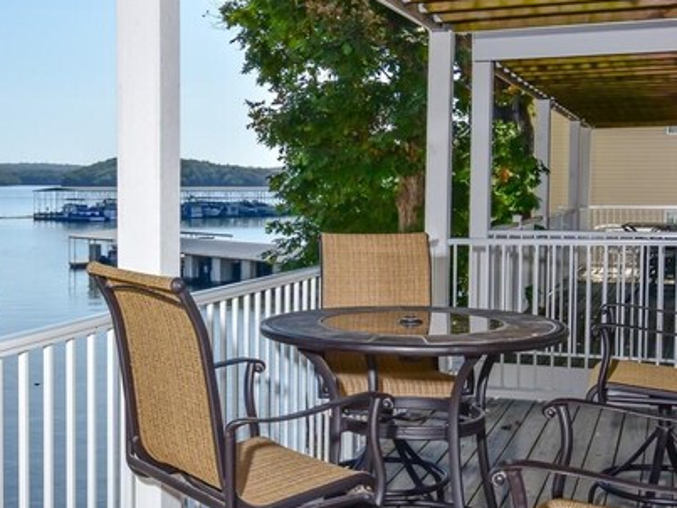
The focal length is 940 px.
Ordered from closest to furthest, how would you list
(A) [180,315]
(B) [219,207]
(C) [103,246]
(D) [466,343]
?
(A) [180,315], (D) [466,343], (B) [219,207], (C) [103,246]

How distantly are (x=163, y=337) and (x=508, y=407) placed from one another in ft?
14.5

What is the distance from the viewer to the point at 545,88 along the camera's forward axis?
1038 cm

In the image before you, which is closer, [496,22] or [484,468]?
[484,468]

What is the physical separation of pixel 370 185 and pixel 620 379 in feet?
23.0

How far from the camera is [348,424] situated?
3506 millimetres

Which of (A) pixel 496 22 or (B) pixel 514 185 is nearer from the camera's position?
(A) pixel 496 22

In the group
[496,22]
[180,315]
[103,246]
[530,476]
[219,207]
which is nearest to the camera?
[180,315]

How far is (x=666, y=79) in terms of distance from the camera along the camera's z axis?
10.2 meters

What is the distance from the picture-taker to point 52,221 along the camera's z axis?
73.7ft

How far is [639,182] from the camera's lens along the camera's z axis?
787 inches

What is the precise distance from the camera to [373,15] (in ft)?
33.6

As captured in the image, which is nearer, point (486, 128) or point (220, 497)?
point (220, 497)

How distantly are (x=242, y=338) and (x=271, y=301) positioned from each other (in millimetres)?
326

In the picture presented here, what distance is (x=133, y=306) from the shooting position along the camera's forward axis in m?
2.32

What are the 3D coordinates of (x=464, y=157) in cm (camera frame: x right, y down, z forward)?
(142, -110, 1077)

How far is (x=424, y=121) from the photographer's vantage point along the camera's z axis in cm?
1026

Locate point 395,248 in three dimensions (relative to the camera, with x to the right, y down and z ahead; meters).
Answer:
(0.26, -0.03, 4.28)

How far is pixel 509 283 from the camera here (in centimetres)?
676

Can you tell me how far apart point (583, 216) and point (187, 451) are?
13920mm

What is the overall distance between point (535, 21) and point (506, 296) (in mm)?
1908

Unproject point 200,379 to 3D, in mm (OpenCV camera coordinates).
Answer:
(-319, 290, 2155)

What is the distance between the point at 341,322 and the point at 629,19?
3.97m
